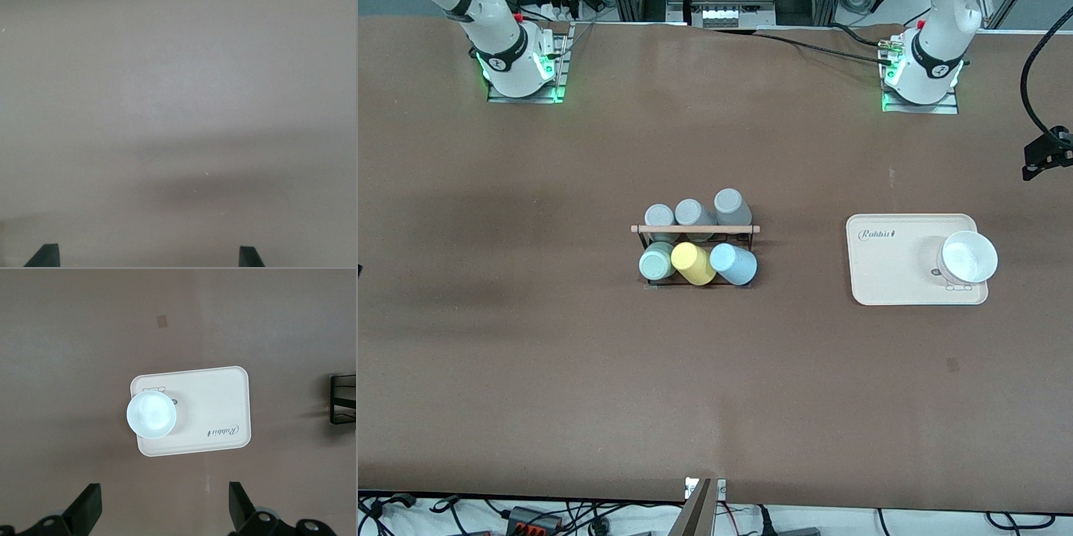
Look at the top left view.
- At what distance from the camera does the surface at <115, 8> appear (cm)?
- 53.4 cm, roughly.
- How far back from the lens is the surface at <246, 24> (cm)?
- Approximately 52.6 cm.
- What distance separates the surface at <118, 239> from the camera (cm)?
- Estimated at 56.8 cm.
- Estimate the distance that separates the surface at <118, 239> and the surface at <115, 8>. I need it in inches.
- About 16.6 in, straight-line.
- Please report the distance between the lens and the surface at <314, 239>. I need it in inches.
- Depth: 21.7 in.
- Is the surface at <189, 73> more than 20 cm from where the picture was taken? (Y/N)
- Y
